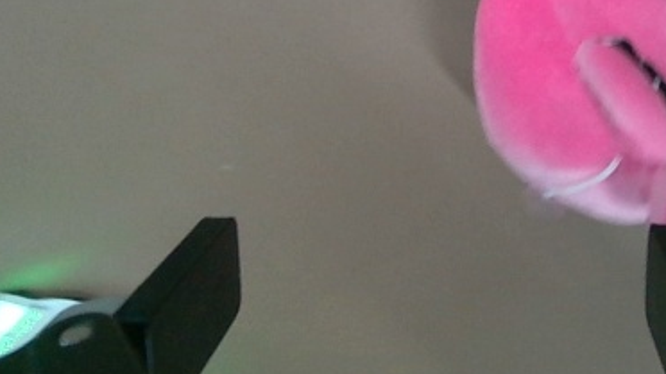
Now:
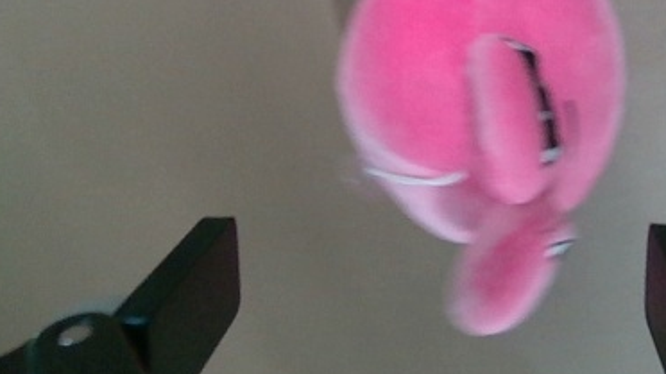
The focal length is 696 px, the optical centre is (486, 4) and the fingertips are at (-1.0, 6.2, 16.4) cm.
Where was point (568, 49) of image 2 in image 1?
[653, 25]
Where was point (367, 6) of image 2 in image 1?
[482, 67]
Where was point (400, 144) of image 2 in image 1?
[558, 160]
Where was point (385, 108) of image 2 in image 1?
[533, 138]
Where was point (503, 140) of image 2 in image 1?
[633, 116]
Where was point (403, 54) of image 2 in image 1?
[527, 90]
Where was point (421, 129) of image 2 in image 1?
[569, 140]
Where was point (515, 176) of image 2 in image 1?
[656, 140]
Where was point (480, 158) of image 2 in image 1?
[623, 139]
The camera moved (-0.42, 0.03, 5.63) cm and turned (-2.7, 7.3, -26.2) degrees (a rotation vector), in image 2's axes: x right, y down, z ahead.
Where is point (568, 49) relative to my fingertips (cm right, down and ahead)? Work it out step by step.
In image 1: (653, 25)
Lens distortion: small, but the shift is too small to rely on once the turn is undone
Estimated depth ≈ 29.6 cm
Right of the camera = (x - centre x) × depth / focal length = (568 - 486) × 29.6 / 696 = 3.5 cm
Down from the camera = (y - centre y) × depth / focal length = (49 - 4) × 29.6 / 696 = 1.9 cm
From the fingertips = (right, down, depth) - fingertips = (3.5, 1.9, 29.6) - (-1.0, 6.2, 16.4) = (4.5, -4.3, 13.2) cm
Between the fingers? no
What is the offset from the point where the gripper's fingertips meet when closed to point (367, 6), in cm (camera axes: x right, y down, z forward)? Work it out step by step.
In image 1: (482, 67)
Lens distortion: small
Corrected for the turn = (482, 67) rotated by (2.7, -7.3, 26.2) degrees = (376, 7)
Shift in x = 376 - 367 = 9 px, too small to triangulate
Estimated depth ≈ 32.5 cm
Right of the camera = (x - centre x) × depth / focal length = (367 - 486) × 32.5 / 696 = -5.6 cm
Down from the camera = (y - centre y) × depth / focal length = (6 - 4) × 32.5 / 696 = 0.1 cm
From the fingertips = (right, down, depth) - fingertips = (-5.6, 0.1, 32.5) - (-1.0, 6.2, 16.4) = (-4.6, -6.1, 16.1) cm
Between the fingers? no
